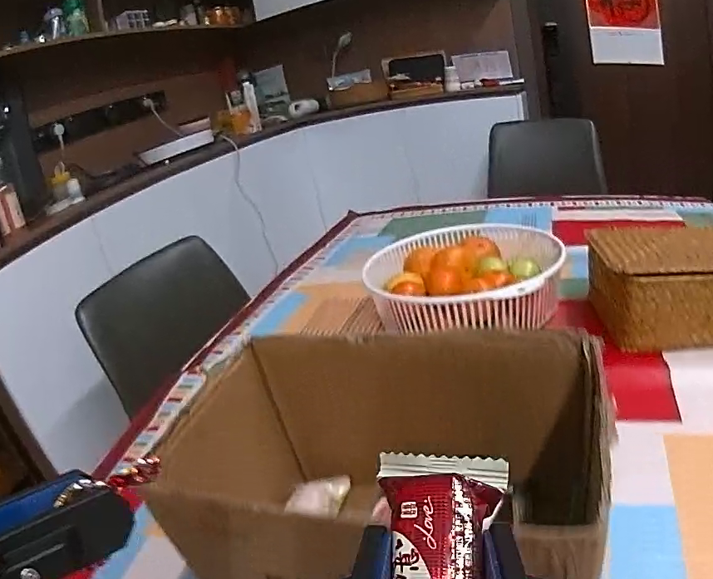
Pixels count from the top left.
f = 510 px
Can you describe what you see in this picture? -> A gripper holds a red wrapped snack at a cardboard box on a colourful patchwork-patterned tablecloth, with a basket of fruit, a woven box, dark chairs and a curved counter beyond.
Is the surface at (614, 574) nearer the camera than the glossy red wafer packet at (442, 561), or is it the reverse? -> The glossy red wafer packet at (442, 561) is closer.
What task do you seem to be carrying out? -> I seem to be moving wrapped snacks into or out of a cardboard box.
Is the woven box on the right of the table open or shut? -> Shut
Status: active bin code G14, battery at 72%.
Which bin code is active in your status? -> G14
